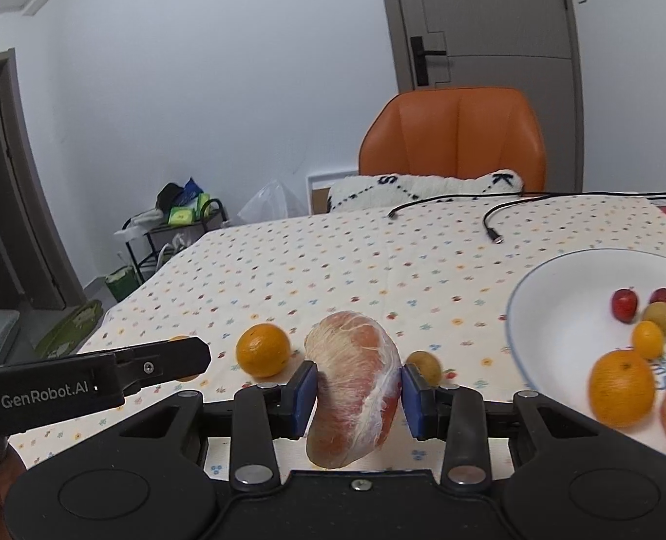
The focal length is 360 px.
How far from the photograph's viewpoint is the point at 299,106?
1.603 meters

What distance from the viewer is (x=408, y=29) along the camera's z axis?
1322 mm

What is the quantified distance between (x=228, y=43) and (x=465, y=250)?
1710mm

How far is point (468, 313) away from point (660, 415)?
0.165 meters

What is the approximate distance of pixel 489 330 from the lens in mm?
243

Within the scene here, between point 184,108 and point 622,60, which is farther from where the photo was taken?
point 184,108

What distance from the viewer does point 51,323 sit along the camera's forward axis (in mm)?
2121

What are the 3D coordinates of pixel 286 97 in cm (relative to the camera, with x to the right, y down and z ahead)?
(-23.1, -82.0, 159.0)

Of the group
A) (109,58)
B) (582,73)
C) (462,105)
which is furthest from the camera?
(109,58)

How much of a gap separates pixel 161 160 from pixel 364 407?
2122 millimetres

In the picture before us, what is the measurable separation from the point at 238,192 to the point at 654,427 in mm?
1943

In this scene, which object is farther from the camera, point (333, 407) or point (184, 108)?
point (184, 108)

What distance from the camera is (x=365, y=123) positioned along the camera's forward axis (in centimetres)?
158.8

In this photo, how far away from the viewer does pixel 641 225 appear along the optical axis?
0.330m

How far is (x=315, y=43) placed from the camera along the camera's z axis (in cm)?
143.6

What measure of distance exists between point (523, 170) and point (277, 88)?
4.223 ft

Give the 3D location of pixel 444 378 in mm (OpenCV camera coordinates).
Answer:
(70, 69, 215)

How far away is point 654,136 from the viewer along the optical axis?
0.781 metres

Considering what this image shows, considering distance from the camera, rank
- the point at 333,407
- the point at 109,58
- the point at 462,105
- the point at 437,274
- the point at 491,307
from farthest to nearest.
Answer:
1. the point at 109,58
2. the point at 462,105
3. the point at 437,274
4. the point at 491,307
5. the point at 333,407

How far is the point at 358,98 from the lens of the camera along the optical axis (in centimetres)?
153.5

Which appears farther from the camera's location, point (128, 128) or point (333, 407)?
point (128, 128)

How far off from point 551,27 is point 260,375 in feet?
5.910

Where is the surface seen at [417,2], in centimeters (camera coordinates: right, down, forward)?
(34.0, -118.1, 124.8)
